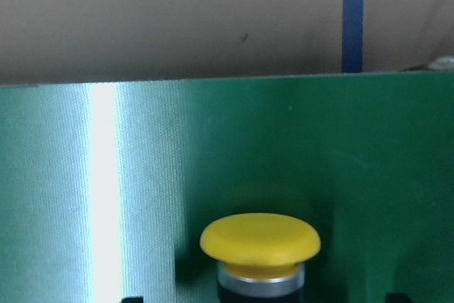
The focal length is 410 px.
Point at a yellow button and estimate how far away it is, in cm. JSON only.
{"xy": [261, 246], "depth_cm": 13.1}
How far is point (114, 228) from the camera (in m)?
0.161
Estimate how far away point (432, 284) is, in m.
0.149
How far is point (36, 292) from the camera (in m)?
0.168
